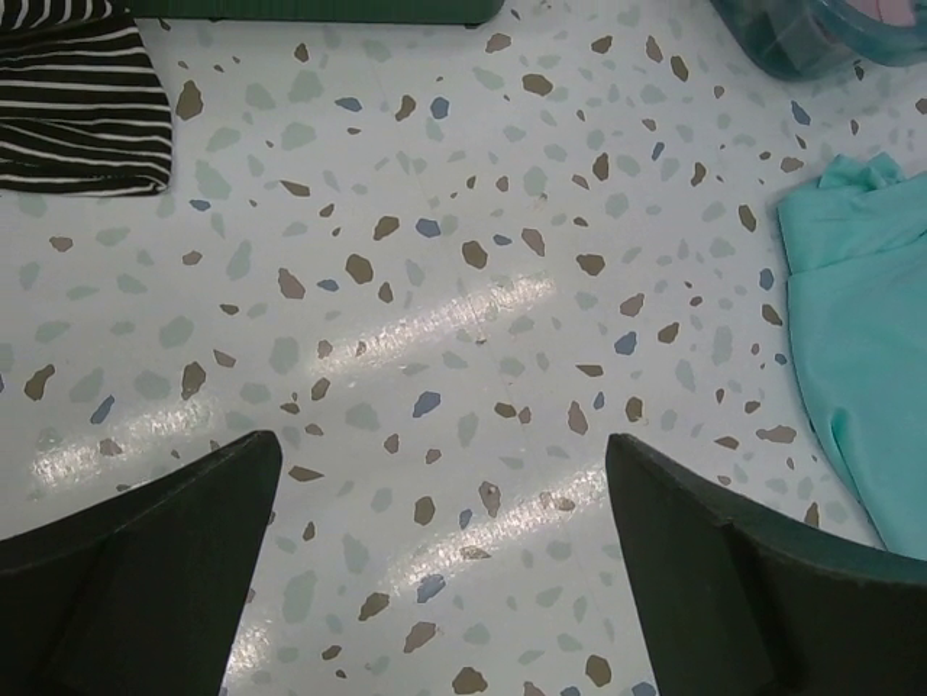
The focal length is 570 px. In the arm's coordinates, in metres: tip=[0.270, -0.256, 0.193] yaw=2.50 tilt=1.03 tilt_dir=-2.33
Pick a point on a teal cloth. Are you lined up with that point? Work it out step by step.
Teal cloth: pixel (855, 225)
Spot straight below the gripper: (393, 451)
Offset right in the image ≈ 0.305 m
Offset up in the image ≈ 0.151 m
Image right, in the arm's axes = (cos(yaw), sin(yaw)) = (cos(2.50), sin(2.50)) = (-0.801, 0.598)
Image up, in the arm's axes = (-sin(yaw), cos(yaw)) = (-0.598, -0.801)
Move = offset right · image right + offset up · image up = 0.305 · (-0.801, 0.598) + 0.151 · (-0.598, -0.801) = (-0.335, 0.061) m
New position = tip + move = (0.270, -0.256) + (-0.335, 0.061) = (-0.065, -0.195) m
Distance to move = √((-0.335)² + 0.061²) = 0.341 m
Lined up (within 0.02 m)? 0.341 ≥ 0.02, so no
